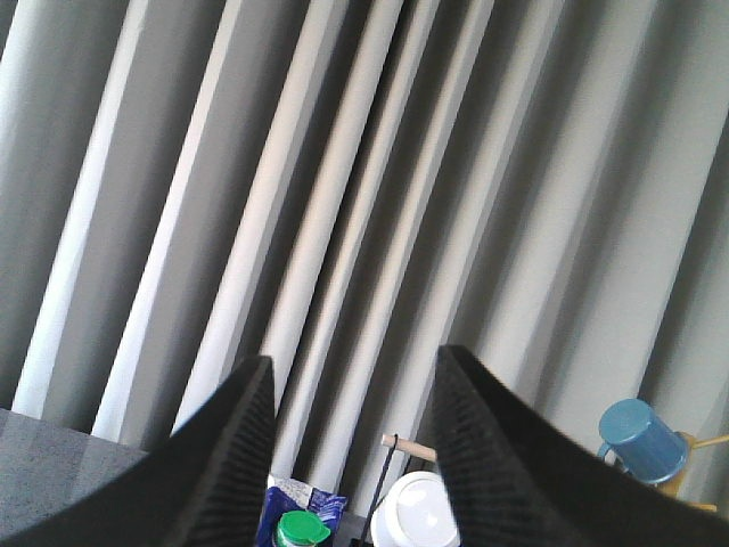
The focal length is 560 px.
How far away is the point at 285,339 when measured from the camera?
819 millimetres

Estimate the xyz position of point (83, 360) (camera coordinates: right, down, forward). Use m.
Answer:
(-0.409, 0.163, 0.818)

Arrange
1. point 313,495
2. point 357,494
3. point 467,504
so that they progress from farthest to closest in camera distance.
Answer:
point 357,494 → point 313,495 → point 467,504

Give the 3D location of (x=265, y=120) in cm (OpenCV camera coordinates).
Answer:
(-15.1, -19.5, 85.0)

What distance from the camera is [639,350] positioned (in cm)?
82.7

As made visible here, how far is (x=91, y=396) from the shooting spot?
2.760 feet

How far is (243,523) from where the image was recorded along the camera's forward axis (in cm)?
9.4

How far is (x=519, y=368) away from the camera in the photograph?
2.688 feet

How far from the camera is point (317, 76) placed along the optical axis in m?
0.787

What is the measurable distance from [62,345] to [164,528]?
2.749 ft

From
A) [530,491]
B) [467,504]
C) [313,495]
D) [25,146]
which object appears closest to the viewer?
[530,491]

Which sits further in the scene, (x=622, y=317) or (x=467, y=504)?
(x=622, y=317)

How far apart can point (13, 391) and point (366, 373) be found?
1.763 feet

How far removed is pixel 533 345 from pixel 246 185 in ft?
1.618

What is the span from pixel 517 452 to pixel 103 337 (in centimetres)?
86.3

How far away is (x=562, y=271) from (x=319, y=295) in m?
0.358

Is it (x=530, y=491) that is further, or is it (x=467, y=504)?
(x=467, y=504)

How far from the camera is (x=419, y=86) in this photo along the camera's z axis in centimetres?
81.7

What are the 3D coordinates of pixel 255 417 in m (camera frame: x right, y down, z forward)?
(-0.020, 0.031, 0.102)

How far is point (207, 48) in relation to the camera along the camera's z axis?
0.843 m

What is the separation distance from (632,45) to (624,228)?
259 millimetres

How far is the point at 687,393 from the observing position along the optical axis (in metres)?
0.855
